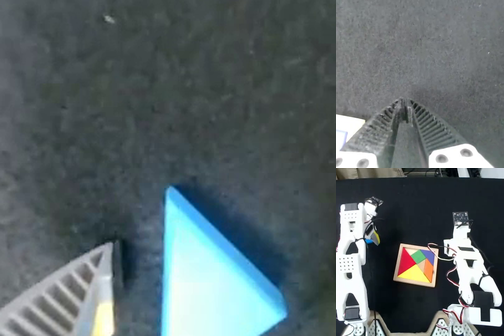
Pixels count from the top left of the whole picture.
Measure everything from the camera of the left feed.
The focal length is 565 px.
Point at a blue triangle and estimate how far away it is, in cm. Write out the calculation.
Position in the image: (203, 303)
Endpoints: (162, 293), (284, 297)
Apparent size = sqrt((284 - 162)**2 + (297 - 293)**2) = 122 px
Actual size ~ 2.5 cm
Distance = focal length * actual size / apparent size = 565 * 2.5 / 122 = 11.6 cm
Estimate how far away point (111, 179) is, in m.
0.102
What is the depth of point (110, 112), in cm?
9.8
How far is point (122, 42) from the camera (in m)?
0.093
